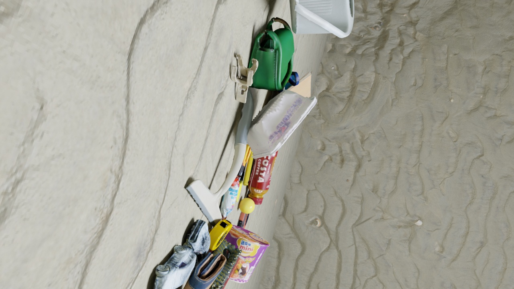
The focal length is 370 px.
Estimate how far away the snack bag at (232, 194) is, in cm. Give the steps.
Endpoints: (238, 176), (223, 217)
Real span ~ 8.7 cm
Span in the image = sqrt((238 - 223)**2 + (217 - 176)**2) = 44 px
Distance = focal length * real span / span in the image = 370 * 8.7 / 44 = 73.2 cm
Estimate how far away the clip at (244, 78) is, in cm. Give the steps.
Endpoints: (253, 58), (239, 102)
Real span ~ 7.5 cm
Span in the image = sqrt((253 - 239)**2 + (102 - 58)**2) = 46 px
Distance = focal length * real span / span in the image = 370 * 7.5 / 46 = 60.3 cm
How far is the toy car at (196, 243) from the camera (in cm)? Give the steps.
Endpoints: (200, 219), (197, 261)
Real span ~ 6.7 cm
Span in the image = sqrt((200 - 197)**2 + (261 - 219)**2) = 42 px
Distance = focal length * real span / span in the image = 370 * 6.7 / 42 = 59.0 cm
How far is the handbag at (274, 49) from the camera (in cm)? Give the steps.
Endpoints: (275, 17), (269, 90)
Real span ~ 13.9 cm
Span in the image = sqrt((275 - 269)**2 + (90 - 17)**2) = 73 px
Distance = focal length * real span / span in the image = 370 * 13.9 / 73 = 70.5 cm
